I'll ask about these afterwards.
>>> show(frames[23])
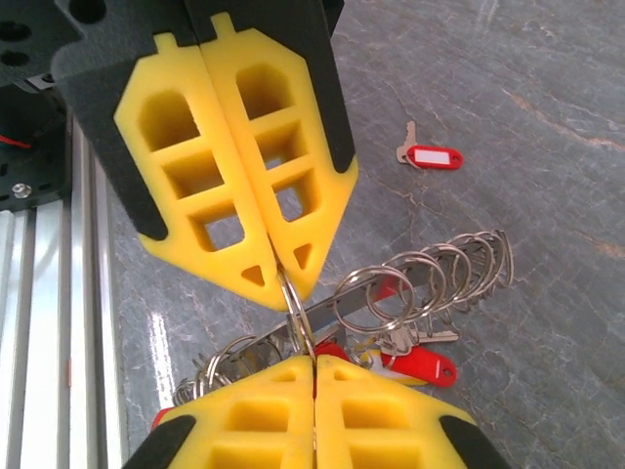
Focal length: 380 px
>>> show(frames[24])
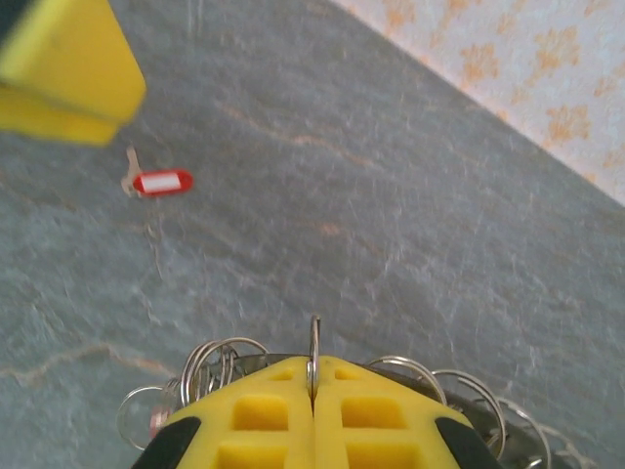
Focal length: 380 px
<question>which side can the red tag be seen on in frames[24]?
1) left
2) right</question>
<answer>1) left</answer>
